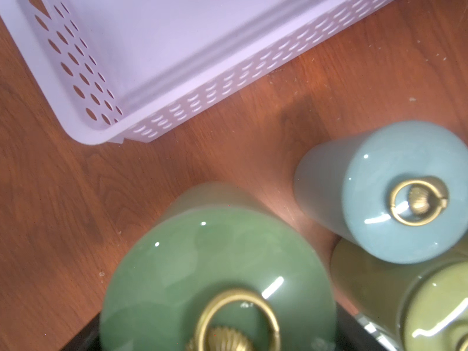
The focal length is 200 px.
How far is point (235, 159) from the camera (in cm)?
19.6
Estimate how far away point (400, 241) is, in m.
0.11
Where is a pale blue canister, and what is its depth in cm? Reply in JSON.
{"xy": [387, 185], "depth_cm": 10.6}
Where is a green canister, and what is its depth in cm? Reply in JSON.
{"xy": [221, 282], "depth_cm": 5.8}
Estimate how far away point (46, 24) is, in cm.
13.0
